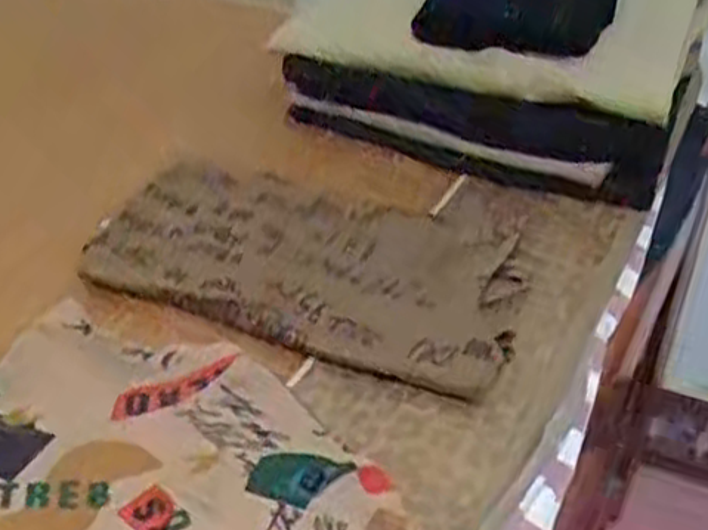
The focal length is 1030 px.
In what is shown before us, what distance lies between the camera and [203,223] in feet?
2.120

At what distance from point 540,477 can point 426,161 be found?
313 mm

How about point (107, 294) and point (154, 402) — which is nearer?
point (154, 402)

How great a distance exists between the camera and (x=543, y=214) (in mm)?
748

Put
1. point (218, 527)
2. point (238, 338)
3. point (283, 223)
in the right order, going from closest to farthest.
point (218, 527)
point (238, 338)
point (283, 223)

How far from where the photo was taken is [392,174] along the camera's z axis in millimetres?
805

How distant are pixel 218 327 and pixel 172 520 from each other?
137mm

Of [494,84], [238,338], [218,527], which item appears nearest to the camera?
[218,527]

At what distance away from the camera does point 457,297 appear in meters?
0.616

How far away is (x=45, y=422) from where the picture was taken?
50.2 centimetres

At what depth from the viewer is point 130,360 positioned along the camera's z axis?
541mm

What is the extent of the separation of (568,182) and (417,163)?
0.118 metres

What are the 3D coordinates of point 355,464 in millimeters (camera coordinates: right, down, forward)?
(1, 96, 498)

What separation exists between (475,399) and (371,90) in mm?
296

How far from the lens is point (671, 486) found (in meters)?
1.127

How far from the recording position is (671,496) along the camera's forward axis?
1.123 meters

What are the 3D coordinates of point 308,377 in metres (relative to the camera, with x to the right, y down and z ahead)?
(-0.025, 0.061, 0.562)

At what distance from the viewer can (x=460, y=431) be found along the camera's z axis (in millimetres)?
535

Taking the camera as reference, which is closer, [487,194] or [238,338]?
[238,338]

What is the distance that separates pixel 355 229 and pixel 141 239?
12.8 cm

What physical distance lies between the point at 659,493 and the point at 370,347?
668mm

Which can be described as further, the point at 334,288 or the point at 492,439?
the point at 334,288

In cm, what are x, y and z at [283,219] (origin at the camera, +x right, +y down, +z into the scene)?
(-4.5, -2.9, 64.5)
